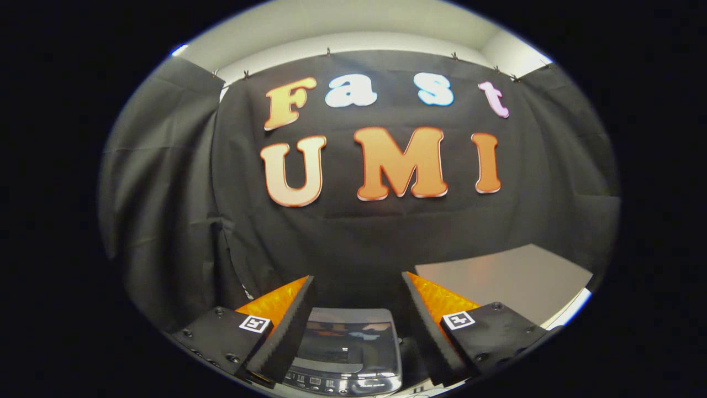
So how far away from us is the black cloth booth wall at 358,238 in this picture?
73.0 centimetres
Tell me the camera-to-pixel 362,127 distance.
69.2 centimetres
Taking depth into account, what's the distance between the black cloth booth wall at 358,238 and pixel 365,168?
33.1 centimetres
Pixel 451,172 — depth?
67.0 centimetres
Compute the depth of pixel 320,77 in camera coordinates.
68.6 centimetres
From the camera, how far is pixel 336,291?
76.5 centimetres
